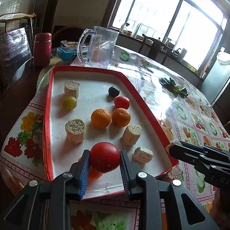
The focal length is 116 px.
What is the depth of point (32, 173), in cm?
13.0
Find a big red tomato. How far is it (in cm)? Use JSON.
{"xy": [105, 157], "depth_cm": 10.3}
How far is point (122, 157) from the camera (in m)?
0.106
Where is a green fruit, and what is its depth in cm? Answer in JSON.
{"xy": [69, 102], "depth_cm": 20.2}
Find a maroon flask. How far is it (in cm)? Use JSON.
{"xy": [42, 49], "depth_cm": 30.9}
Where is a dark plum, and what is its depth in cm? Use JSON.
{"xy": [113, 91], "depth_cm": 26.6}
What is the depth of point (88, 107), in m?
0.234
